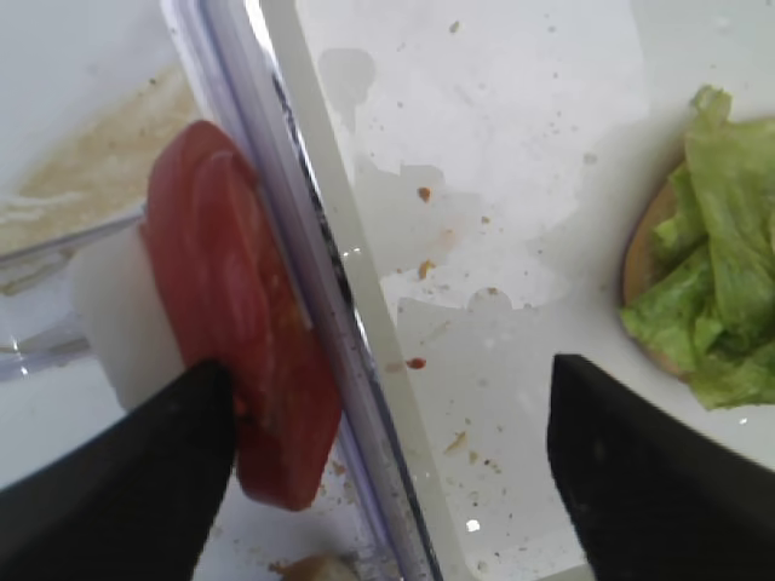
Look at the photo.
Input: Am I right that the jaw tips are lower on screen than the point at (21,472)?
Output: No.
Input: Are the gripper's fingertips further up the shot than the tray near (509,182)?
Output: No.
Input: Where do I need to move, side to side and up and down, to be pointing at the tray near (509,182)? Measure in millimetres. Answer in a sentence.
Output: To face the tray near (509,182) head-on, the hand should translate 35mm right and 28mm up.
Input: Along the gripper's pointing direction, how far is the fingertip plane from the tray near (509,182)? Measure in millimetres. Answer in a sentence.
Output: The axial distance from the jaws to the tray near (509,182) is 69mm.
